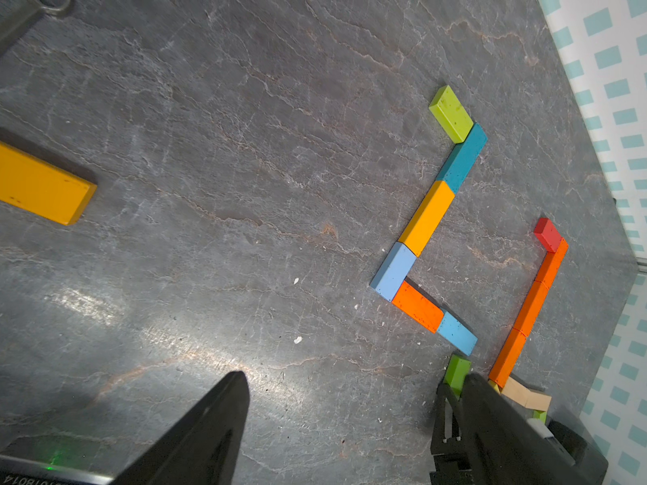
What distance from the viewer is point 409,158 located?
310 mm

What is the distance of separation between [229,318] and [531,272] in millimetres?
483

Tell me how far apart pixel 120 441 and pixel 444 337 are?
35.0 centimetres

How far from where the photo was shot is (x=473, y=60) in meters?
0.325

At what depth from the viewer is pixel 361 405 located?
1.097 ft

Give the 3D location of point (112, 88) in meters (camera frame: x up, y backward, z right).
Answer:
(0.103, -0.208, -0.149)

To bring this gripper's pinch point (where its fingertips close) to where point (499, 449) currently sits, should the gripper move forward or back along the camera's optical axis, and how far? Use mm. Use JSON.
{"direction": "back", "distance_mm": 28}

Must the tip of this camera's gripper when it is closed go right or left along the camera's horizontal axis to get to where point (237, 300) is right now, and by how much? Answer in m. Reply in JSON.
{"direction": "left", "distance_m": 0.088}

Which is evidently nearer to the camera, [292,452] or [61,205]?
[61,205]

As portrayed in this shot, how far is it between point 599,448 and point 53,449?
0.967 m

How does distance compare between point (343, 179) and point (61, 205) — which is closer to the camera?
point (61, 205)

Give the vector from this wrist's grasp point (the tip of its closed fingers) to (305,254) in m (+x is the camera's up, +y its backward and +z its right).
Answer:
(0.037, -0.183, -0.028)

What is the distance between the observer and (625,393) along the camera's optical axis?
583mm

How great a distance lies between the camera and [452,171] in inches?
12.57

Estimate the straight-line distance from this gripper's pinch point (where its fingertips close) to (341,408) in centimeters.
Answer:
26.4

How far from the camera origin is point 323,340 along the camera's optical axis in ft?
0.989

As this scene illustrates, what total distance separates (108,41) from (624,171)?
849mm

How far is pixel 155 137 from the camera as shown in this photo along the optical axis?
221mm

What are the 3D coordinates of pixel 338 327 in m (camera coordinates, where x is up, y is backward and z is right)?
(-0.089, -0.307, 0.019)

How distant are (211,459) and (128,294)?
0.614 ft

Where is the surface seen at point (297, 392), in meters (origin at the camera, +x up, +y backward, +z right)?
(-0.149, -0.298, -0.025)

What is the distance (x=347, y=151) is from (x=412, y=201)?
101mm

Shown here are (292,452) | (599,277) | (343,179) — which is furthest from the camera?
(599,277)

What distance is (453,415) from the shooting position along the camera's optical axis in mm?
369

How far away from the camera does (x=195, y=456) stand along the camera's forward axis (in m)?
0.074

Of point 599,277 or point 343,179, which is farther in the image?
point 599,277

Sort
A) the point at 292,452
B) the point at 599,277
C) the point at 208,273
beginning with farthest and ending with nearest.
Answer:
1. the point at 599,277
2. the point at 292,452
3. the point at 208,273
